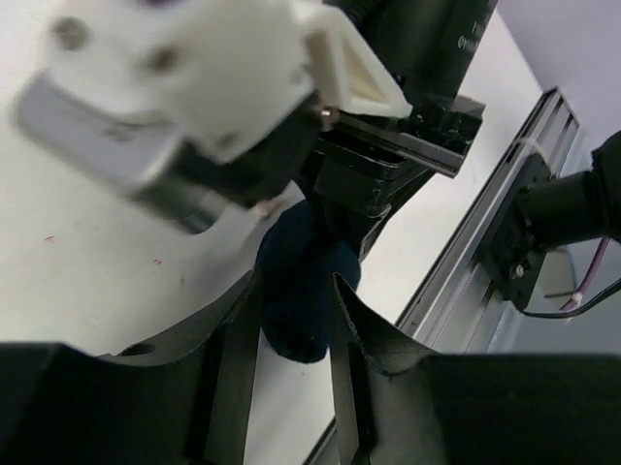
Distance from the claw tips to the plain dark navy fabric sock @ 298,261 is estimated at 3.2 cm.
